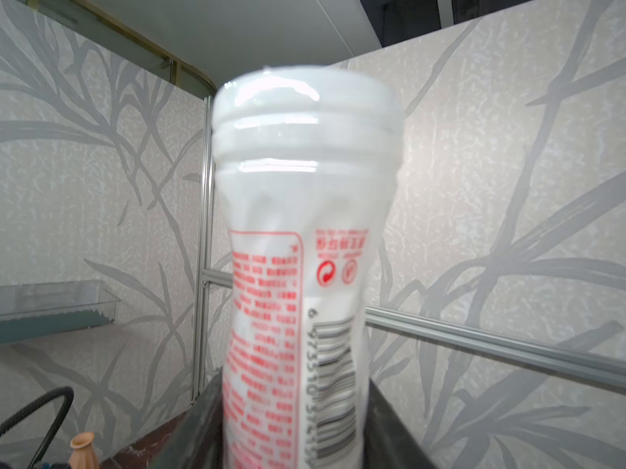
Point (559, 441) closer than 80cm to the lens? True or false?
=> true
